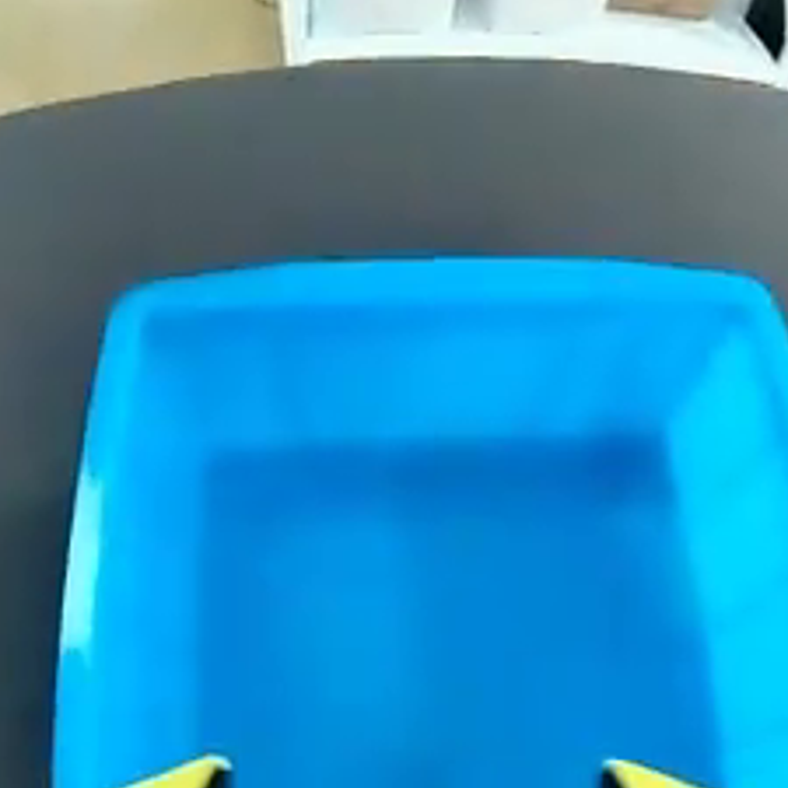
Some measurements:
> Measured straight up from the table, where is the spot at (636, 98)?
Approx. 0.00 metres
